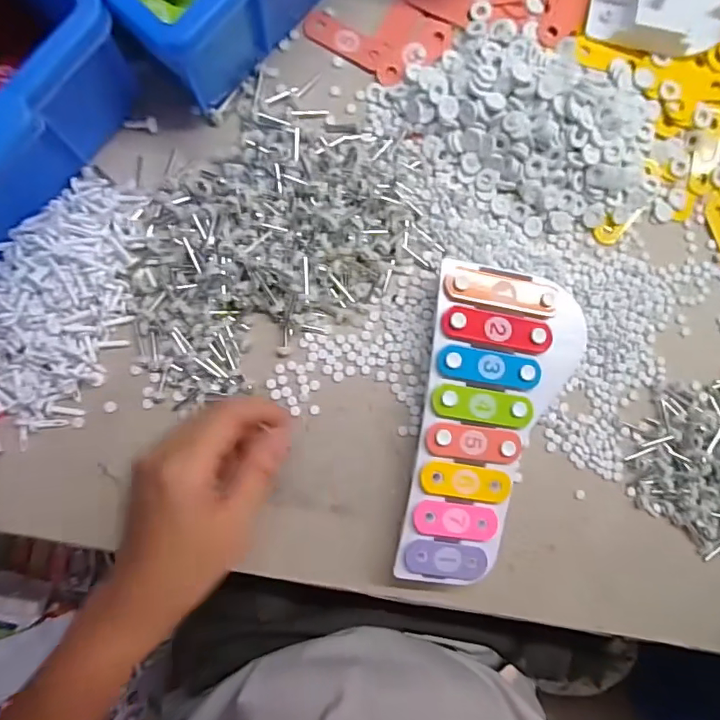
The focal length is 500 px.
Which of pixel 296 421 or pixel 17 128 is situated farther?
pixel 296 421

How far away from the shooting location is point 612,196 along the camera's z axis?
0.409 meters

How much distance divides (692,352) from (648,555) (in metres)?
0.170

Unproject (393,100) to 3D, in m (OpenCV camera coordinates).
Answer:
(0.027, -0.201, 0.412)

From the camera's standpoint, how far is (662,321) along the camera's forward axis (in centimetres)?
40.8

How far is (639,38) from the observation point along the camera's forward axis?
0.395 meters

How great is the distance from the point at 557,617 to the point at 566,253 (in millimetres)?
290

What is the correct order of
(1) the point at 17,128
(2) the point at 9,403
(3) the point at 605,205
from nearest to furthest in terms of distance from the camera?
(1) the point at 17,128, (2) the point at 9,403, (3) the point at 605,205

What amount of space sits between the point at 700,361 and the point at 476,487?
0.226 metres

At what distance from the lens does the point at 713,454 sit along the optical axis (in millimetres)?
384

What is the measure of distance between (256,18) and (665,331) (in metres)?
0.382

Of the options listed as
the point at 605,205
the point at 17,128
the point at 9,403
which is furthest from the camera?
the point at 605,205

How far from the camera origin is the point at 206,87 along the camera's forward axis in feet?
1.235

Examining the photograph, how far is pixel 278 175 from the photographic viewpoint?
1.273 feet

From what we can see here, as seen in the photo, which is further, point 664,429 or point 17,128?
point 664,429

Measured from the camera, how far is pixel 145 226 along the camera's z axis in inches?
15.31

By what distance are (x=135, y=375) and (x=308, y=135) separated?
0.741 ft

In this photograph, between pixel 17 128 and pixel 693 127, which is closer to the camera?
pixel 17 128

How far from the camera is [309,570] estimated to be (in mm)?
366

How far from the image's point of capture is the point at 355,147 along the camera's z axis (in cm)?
39.8

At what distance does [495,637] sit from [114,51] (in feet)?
1.770

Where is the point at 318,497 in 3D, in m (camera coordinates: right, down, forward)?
(-0.031, 0.105, 0.375)

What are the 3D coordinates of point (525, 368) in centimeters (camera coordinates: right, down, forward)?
(11.9, 0.8, 35.9)
